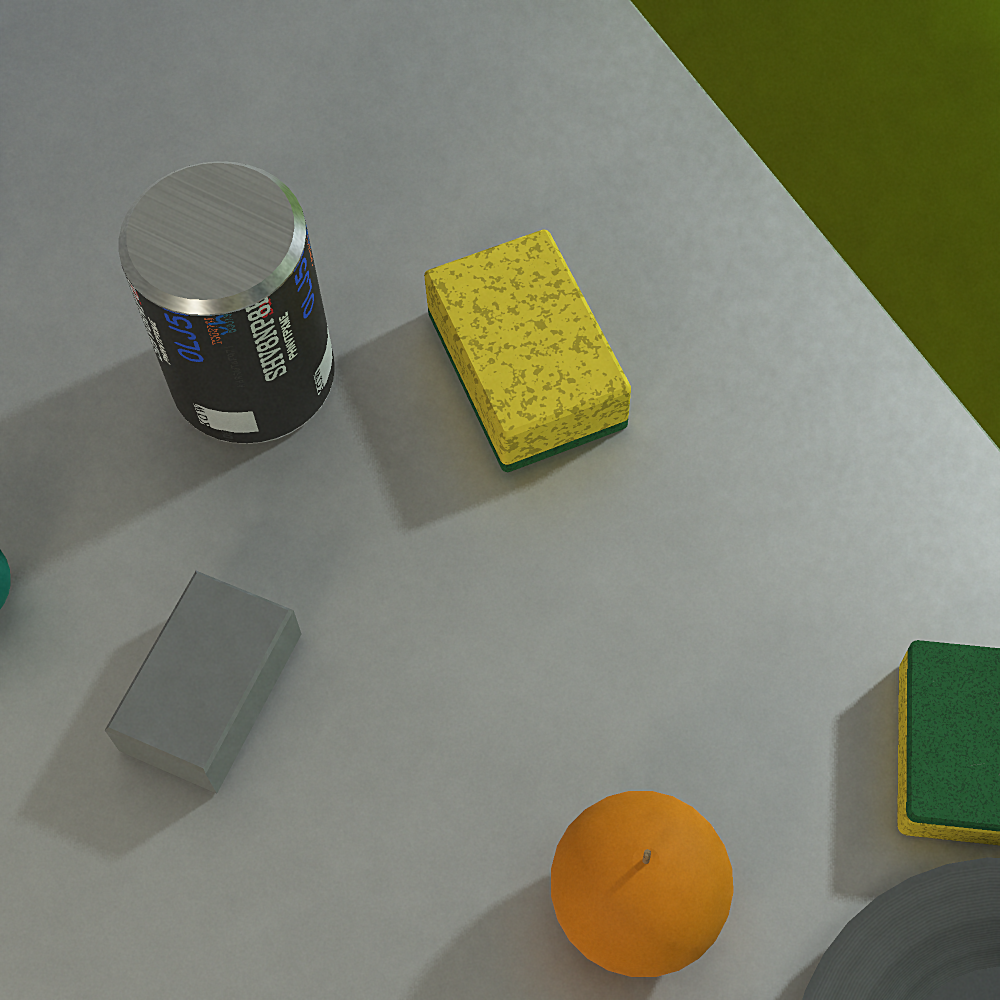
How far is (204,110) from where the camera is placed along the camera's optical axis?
2.691 ft

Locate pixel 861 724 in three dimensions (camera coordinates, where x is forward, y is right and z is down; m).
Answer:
(0.667, 0.145, 0.090)

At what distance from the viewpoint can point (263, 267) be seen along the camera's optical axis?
642 millimetres

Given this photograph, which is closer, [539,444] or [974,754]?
[974,754]

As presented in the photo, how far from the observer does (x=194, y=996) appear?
62.4 centimetres

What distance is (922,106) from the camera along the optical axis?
1.159 meters

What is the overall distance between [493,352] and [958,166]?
0.571 meters

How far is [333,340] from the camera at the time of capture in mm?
757

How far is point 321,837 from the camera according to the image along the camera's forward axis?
651mm

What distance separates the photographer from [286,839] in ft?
2.136

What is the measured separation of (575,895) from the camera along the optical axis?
23.13 inches

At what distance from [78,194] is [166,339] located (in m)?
0.171

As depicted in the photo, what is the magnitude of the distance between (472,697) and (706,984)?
145mm

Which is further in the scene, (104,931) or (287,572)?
(287,572)

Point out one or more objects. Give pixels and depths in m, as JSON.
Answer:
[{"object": "block", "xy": [205, 681], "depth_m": 0.653}]

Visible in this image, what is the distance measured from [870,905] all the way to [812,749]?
0.229 ft

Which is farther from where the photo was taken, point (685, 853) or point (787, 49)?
point (787, 49)

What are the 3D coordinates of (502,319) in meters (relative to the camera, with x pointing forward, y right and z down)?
(0.720, 0.001, -0.078)
